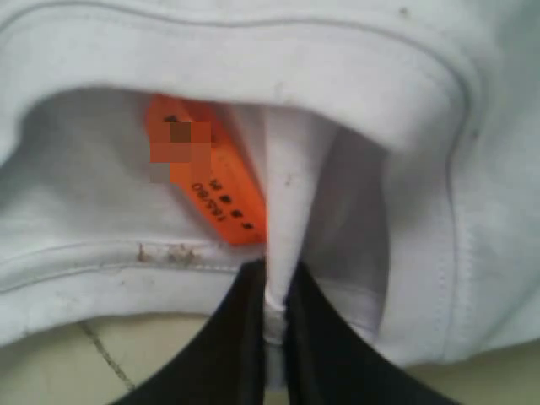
- Is the small orange neck tag at pixel [212, 180] more than 10 in from where the picture was taken? (yes/no)
- No
- Give me the range from the camera to pixel [206, 391]. [inches]
- About 2.4 in
- Verify: pixel [275, 313] has smaller depth from the camera than pixel [441, 350]. (yes/no)
- Yes
- What distance separates pixel [140, 178] from the camera in inches?
- About 4.6 in
- Report the depth value at pixel [133, 148]. [inches]
- About 4.4 in
